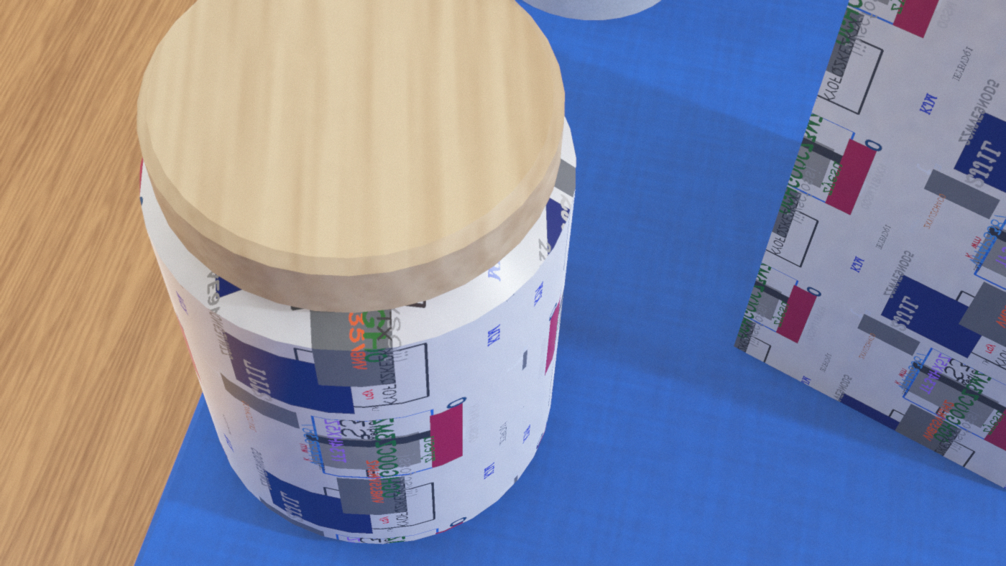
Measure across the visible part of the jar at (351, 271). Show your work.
Real size ≈ 7.2 cm
Opposite edges: (161, 271), (565, 271)
Apparent size = 565 − 161 = 404 px
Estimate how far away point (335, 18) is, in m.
0.237
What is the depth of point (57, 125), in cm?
128.8
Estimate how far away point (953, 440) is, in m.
0.310
